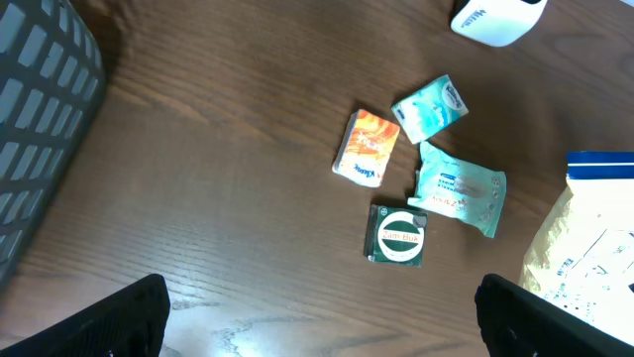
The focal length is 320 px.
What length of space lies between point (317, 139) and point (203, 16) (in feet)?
0.591

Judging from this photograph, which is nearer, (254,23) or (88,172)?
(88,172)

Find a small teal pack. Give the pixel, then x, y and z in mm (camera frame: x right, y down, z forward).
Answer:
(430,107), at (127, -82, 368)

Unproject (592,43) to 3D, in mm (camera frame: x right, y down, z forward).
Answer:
(397, -198, 463)

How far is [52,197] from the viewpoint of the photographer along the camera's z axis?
1.009 ft

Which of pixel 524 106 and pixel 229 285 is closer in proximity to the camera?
pixel 229 285

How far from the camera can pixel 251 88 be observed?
353mm

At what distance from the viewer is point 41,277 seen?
11.98 inches

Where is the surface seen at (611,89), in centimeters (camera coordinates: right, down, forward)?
(42.9, -13.1, 46.8)

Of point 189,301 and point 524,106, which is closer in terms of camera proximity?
point 189,301

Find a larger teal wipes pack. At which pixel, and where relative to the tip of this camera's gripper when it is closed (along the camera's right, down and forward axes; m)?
[456, 188], offset (0.157, -0.023, 0.273)

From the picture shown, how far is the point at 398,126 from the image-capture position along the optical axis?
361mm

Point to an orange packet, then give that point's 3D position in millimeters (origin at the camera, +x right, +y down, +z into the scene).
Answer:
(366, 149), at (50, -33, 350)

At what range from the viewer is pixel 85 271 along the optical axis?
1.026ft

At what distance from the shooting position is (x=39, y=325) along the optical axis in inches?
11.93

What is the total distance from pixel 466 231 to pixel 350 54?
0.863ft

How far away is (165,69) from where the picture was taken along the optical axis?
0.334 m

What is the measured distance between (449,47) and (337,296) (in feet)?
1.109

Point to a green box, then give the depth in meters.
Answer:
[397,236], 0.359 meters

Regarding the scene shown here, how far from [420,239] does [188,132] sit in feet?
0.917

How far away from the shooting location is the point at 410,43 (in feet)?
1.302
